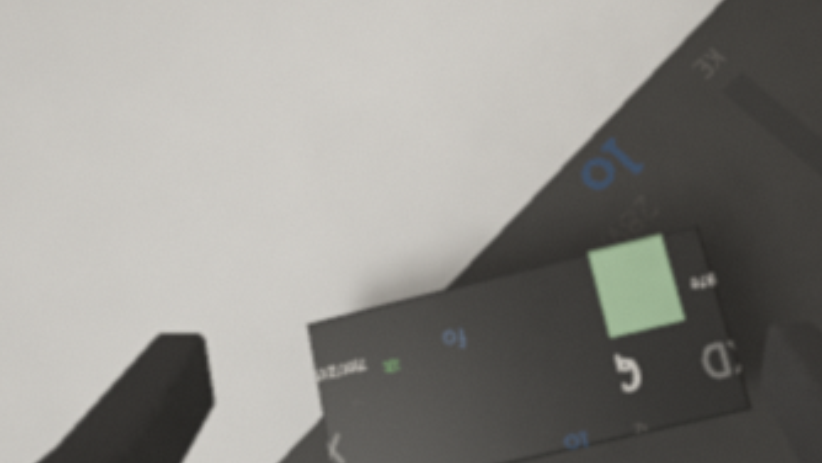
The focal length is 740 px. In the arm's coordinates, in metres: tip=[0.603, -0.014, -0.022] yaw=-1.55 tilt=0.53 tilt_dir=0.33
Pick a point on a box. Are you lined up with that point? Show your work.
Box: at (525, 365)
Where the gripper would land: (543, 336)
Gap right in the image ~ -0.005 m
Gap up in the image ~ -0.007 m
Image right, in the arm's axes = (cos(yaw), sin(yaw)) = (cos(-1.55), sin(-1.55)) = (0.021, -1.000)
Image up, in the arm's axes = (-sin(yaw), cos(yaw)) = (1.000, 0.021)
Move = gap right * image right + gap up * image up = -0.005 * (0.021, -1.000) + (-0.007) * (1.000, 0.021) = (-0.007, 0.005) m
Goal = tip + move = (0.603, -0.014) + (-0.007, 0.005) = (0.596, -0.009) m
Distance to move = sqrt((-0.007)**2 + 0.005**2) = 0.009 m
Lined up (within 0.02 m)? 0.009 < 0.02, so yes
